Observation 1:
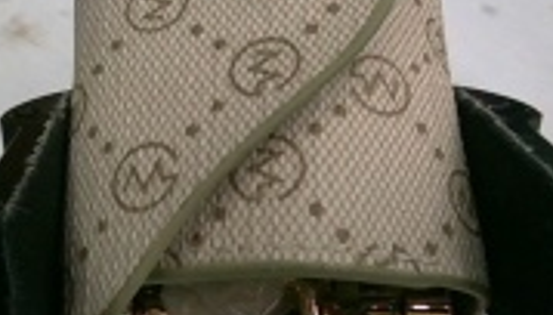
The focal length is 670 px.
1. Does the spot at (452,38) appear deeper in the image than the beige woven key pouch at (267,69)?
yep
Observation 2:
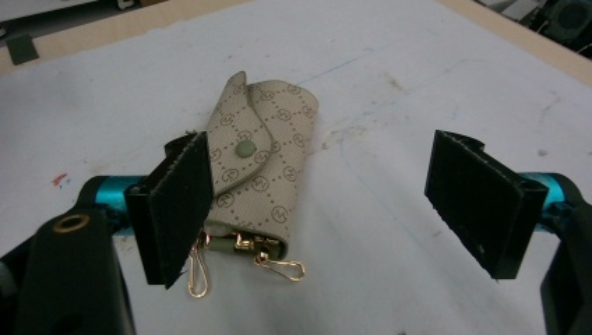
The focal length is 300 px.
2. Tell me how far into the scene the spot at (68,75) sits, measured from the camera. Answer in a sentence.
As far as I can tell, the spot at (68,75) is 242mm from the camera.
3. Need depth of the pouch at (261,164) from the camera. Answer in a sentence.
The depth of the pouch at (261,164) is 151mm.
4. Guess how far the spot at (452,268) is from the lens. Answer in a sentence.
The spot at (452,268) is at a depth of 153mm.
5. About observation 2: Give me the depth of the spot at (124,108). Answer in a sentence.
From where the picture was taken, the spot at (124,108) is about 220mm away.
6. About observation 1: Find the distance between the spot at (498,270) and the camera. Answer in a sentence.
The distance from the camera to the spot at (498,270) is 93mm.
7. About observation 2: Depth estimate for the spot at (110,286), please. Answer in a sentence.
The camera sees the spot at (110,286) at a depth of 51mm.
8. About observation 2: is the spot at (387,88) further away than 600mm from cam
nope
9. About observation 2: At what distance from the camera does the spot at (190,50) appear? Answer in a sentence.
The z-distance from the camera to the spot at (190,50) is 261mm.
